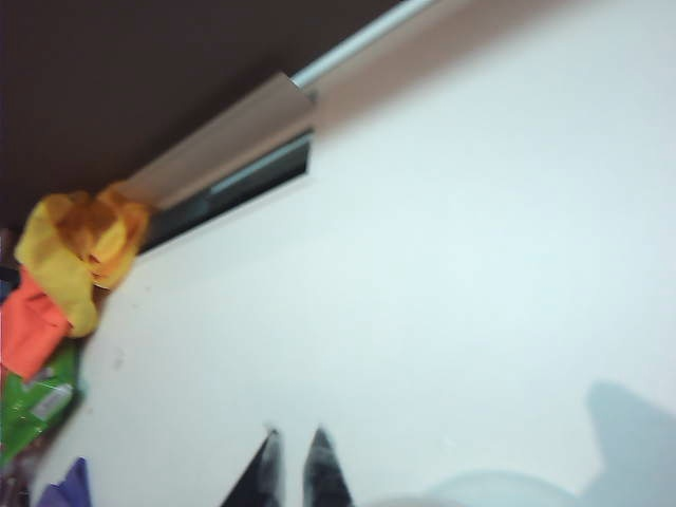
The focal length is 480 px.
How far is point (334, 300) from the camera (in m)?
0.391
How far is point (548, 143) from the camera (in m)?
0.315
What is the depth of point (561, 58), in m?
0.336
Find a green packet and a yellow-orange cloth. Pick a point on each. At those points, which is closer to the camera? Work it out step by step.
Green packet: at (36, 404), depth: about 60.5 cm
Yellow-orange cloth: at (80, 240), depth: about 71.1 cm
Compare the depths: 60.5 < 71.1
Closer to the camera: green packet
